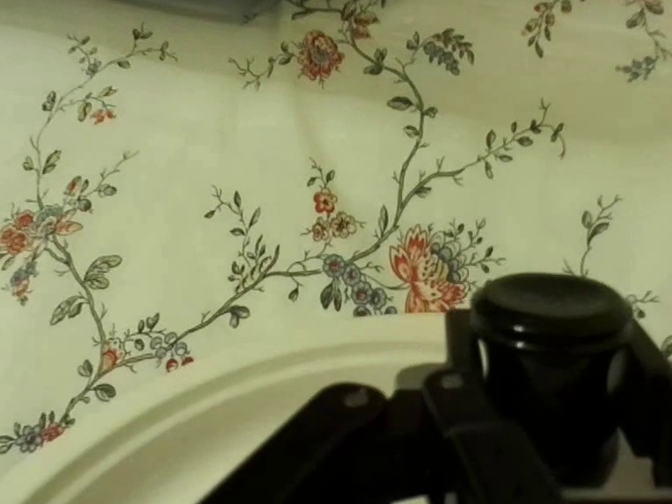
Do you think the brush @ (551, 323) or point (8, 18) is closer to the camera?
brush @ (551, 323)
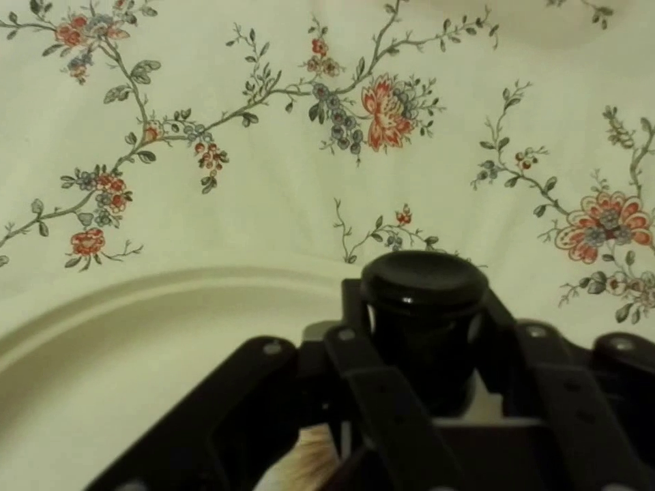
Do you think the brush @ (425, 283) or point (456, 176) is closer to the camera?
brush @ (425, 283)
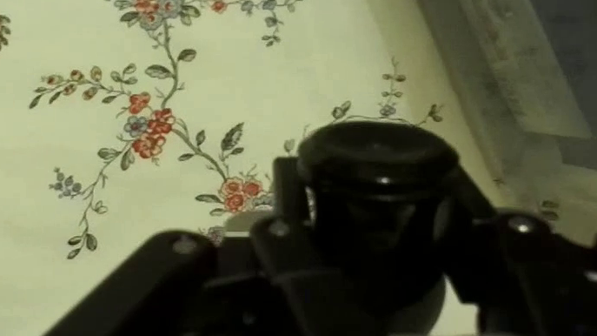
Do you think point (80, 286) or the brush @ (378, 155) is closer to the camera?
brush @ (378, 155)
